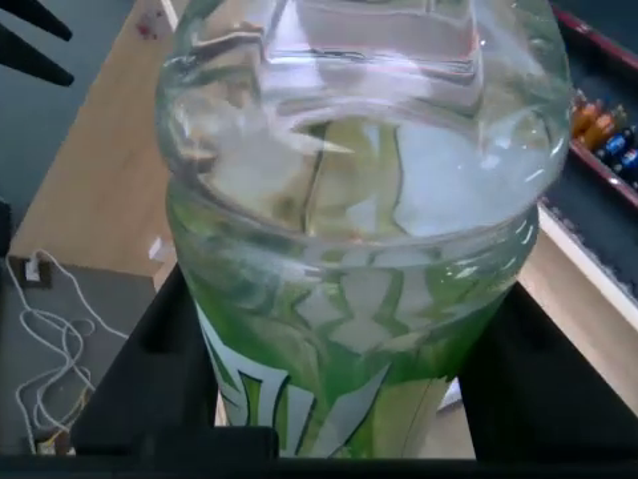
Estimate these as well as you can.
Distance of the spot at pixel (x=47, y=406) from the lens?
About 108.0 cm.
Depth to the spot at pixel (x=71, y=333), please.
The camera is 125.3 cm from the spot at pixel (x=71, y=333).
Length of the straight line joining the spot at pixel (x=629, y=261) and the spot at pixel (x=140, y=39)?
About 191.4 cm apart.
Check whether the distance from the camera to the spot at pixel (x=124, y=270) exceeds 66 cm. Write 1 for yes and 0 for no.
1
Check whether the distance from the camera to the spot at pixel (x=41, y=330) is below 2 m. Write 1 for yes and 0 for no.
1
